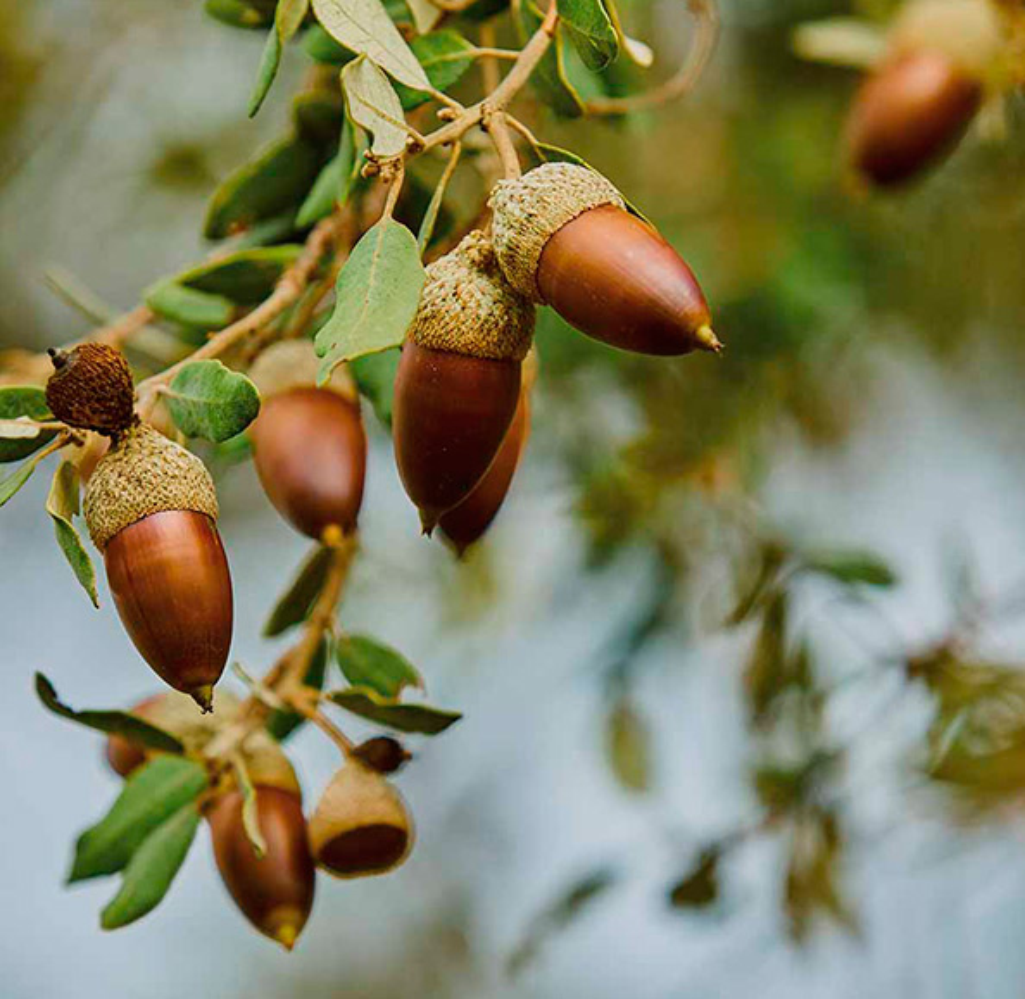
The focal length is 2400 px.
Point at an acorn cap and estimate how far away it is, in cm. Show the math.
Pixel: (542, 214)
Opposite edges: (499, 263), (585, 168)
Span in pixels = √((585 − 499)² + (263 − 168)²) = 128 px
Actual span ≈ 1.5 cm
Distance from the camera = focal length × actual span / span in pixels = 2400 × 1.5 / 128 = 28.1 cm
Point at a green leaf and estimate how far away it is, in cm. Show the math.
Pixel: (373, 297)
Opposite edges: (321, 383), (406, 228)
Span in pixels = √((406 − 321)² + (383 − 228)²) = 177 px
Actual span ≈ 2.0 cm
Distance from the camera = focal length × actual span / span in pixels = 2400 × 2.0 / 177 = 27.1 cm
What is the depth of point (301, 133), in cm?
35.6
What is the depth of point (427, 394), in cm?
28.9
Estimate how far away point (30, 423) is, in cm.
29.1
